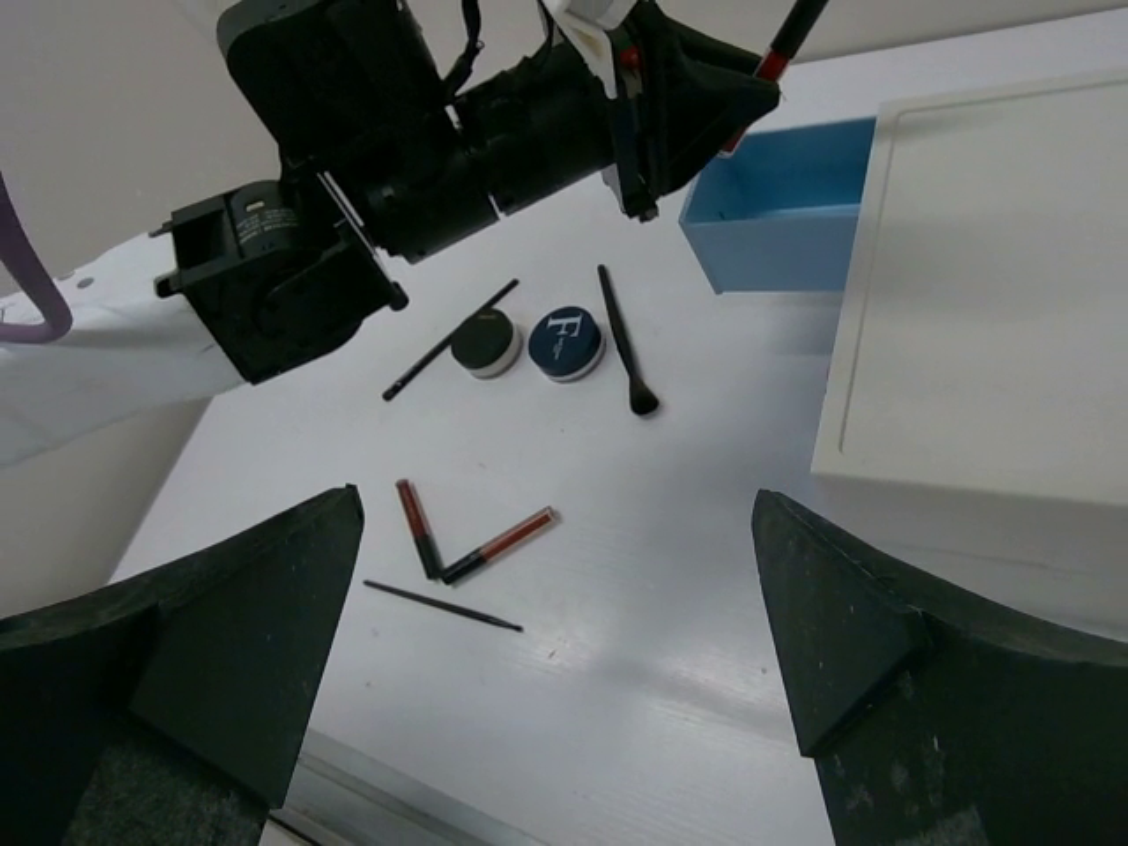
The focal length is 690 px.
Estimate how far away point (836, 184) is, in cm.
43.7
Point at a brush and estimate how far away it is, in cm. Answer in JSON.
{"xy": [624, 339], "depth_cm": 58.1}
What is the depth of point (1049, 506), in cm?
25.8
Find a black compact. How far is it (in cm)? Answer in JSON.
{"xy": [485, 342], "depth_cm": 62.7}
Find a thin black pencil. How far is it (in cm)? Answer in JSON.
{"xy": [441, 605], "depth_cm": 53.9}
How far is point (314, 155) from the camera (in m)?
0.27
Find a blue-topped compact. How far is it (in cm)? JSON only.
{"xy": [568, 342], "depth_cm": 58.1}
